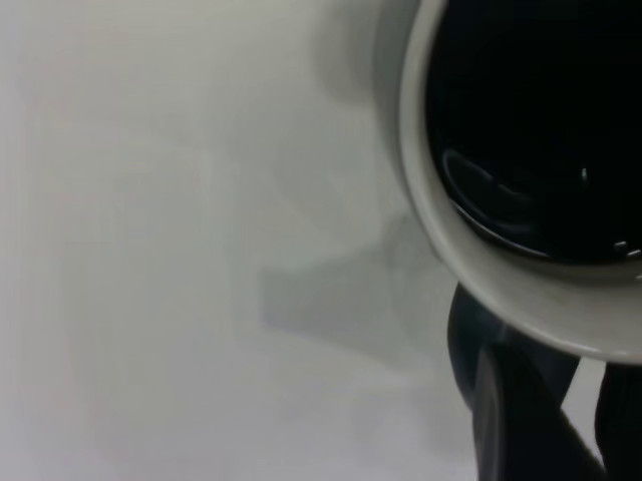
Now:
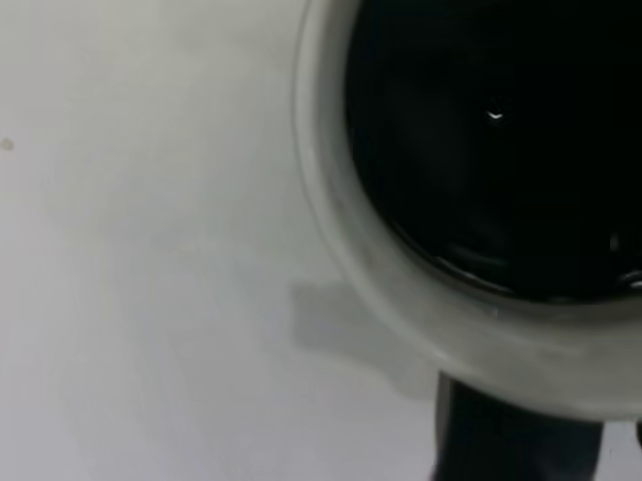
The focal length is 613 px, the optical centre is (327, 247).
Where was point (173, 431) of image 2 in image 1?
out of view
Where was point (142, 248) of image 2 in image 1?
out of view
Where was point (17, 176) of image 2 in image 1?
out of view
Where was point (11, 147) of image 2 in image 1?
out of view
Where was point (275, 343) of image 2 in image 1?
out of view
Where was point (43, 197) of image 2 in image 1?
out of view
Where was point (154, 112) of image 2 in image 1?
out of view
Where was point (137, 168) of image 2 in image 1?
out of view
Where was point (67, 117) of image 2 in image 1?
out of view
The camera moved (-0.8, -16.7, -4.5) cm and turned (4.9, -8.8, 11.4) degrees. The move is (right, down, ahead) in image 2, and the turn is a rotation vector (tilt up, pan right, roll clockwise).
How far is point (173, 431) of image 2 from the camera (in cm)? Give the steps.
Same point in image 1: out of view, so can't triangulate
Depth: about 23.9 cm
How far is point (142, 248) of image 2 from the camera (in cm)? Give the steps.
Same point in image 1: out of view, so can't triangulate
Depth: about 21.5 cm
